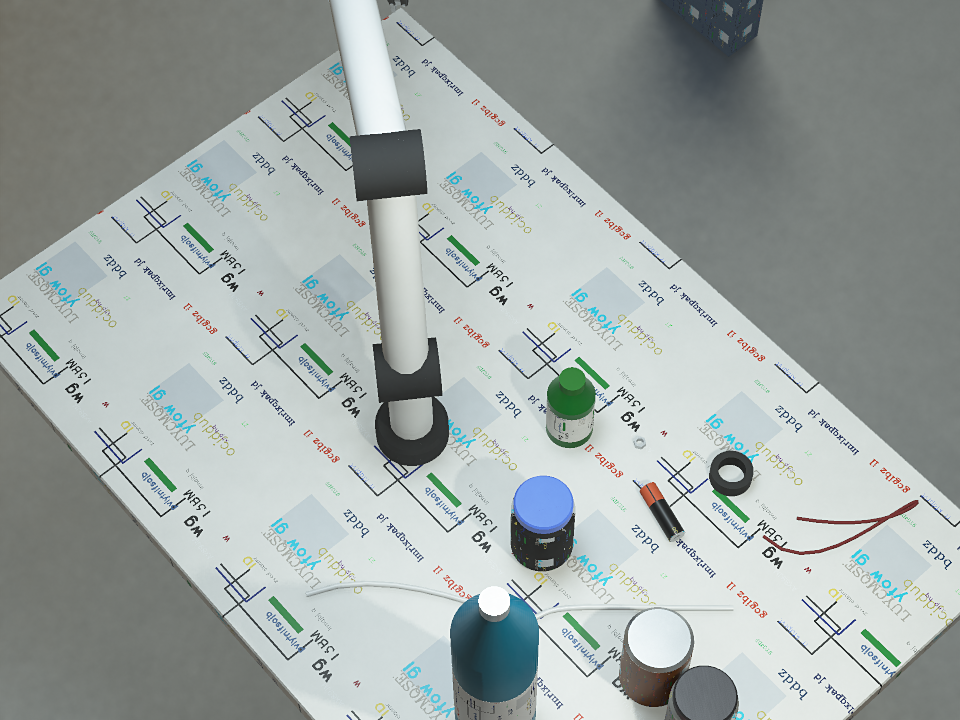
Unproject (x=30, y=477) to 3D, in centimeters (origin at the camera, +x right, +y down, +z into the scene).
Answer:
(-73.0, 19.1, 325.6)

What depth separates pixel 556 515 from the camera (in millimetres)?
2171

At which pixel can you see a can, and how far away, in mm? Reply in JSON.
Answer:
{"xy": [654, 655], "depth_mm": 2092}

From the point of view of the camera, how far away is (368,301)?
96.14 inches

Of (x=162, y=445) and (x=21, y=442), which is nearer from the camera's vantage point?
(x=162, y=445)

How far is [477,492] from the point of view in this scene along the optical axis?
2.311m

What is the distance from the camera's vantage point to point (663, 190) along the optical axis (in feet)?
11.572

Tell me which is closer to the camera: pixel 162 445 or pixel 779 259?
pixel 162 445

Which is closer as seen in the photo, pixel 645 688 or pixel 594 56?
pixel 645 688

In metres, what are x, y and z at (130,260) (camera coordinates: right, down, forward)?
(-0.432, -0.123, 2.475)

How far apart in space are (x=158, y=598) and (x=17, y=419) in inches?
16.23

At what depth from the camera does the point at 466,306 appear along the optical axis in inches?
95.95

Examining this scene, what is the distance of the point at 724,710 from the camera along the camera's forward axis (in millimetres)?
2063

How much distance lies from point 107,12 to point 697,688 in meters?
2.145

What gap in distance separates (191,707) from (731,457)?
1125mm

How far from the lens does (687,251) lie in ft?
11.360

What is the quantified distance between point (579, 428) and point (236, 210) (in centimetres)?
54.0

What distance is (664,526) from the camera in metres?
2.269
